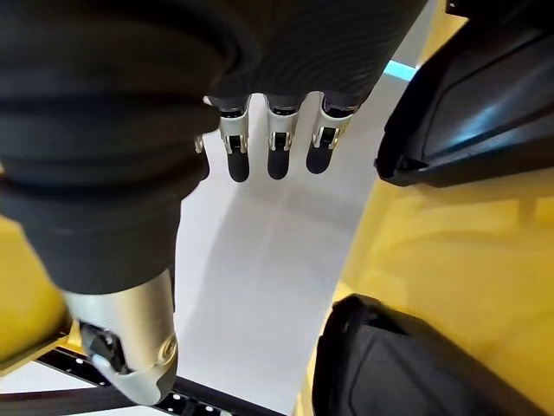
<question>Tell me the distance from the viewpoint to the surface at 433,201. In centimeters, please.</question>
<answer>Its depth is about 27.9cm.</answer>
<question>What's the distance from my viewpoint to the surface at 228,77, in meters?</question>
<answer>Maybe 0.071m.</answer>
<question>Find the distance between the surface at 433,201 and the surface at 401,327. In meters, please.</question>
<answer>The distance is about 0.142m.</answer>
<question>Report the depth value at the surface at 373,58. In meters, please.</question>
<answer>The camera is 0.079m from the surface at 373,58.</answer>
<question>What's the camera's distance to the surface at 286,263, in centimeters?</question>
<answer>Around 69.9cm.</answer>
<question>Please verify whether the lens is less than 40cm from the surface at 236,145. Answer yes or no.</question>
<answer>Yes.</answer>
